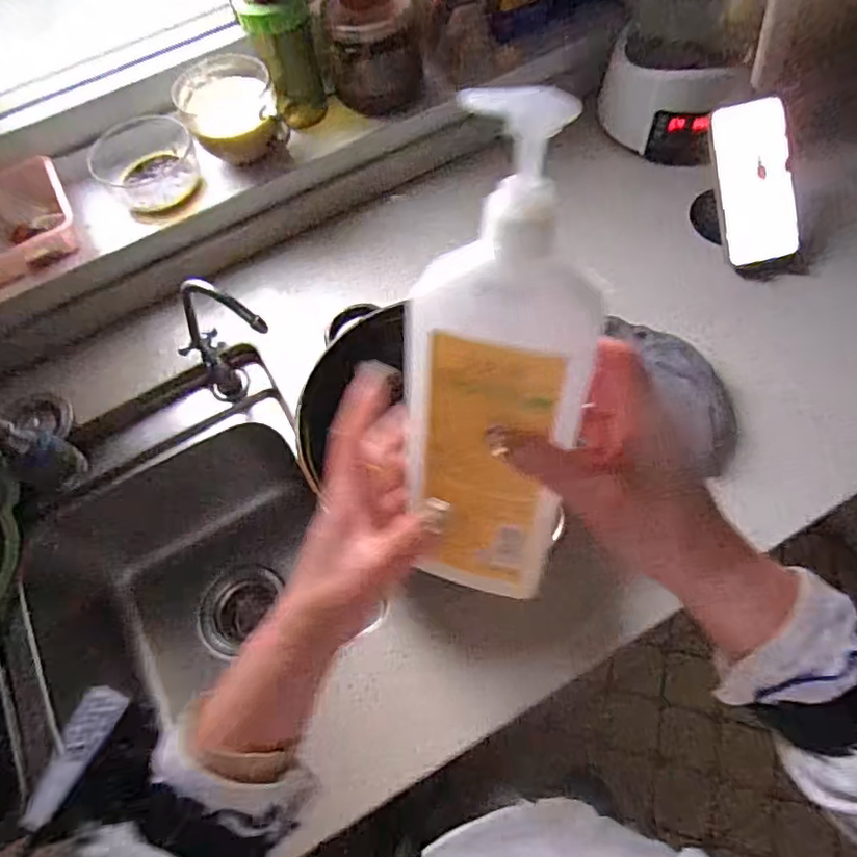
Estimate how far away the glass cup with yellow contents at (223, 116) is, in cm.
68.4
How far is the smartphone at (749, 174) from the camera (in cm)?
63.9
